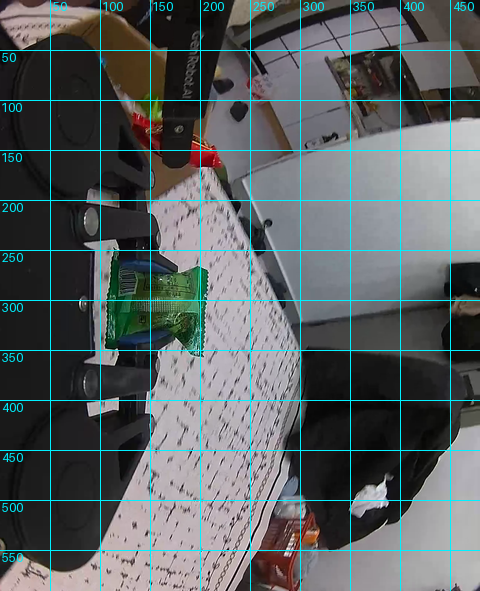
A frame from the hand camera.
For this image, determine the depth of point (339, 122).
Around 1860 mm
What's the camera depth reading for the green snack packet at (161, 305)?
Around 125 mm
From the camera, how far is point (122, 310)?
Around 118 mm
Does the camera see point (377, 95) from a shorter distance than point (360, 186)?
No
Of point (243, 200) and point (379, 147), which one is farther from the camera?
Point (243, 200)
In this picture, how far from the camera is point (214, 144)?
Around 1277 mm
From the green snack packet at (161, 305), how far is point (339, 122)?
Around 2497 mm
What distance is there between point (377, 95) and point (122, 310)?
Around 3038 mm
